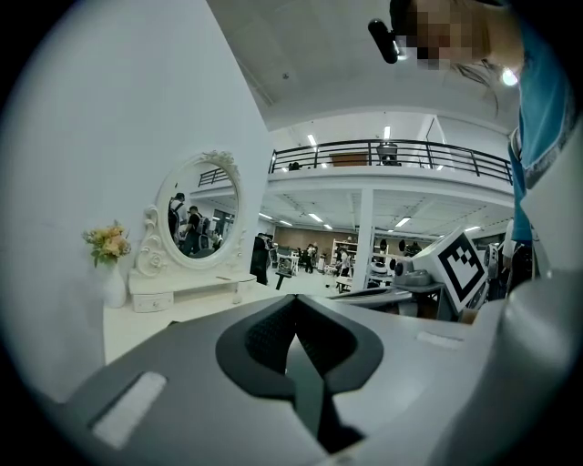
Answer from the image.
[request] I'm trying to tell which is farther from the camera, the surface at (371, 213) or the table at pixel (181, 306). Tell me briefly.
[reply] the surface at (371, 213)
[request] What's farther from the viewpoint: the surface at (377, 199) or the surface at (290, 120)? Tell me briefly.
[reply] Looks like the surface at (290, 120).
[request] Determine whether the surface at (191, 293) is positioned farther from the camera than the surface at (348, 232). (yes/no)
[reply] No
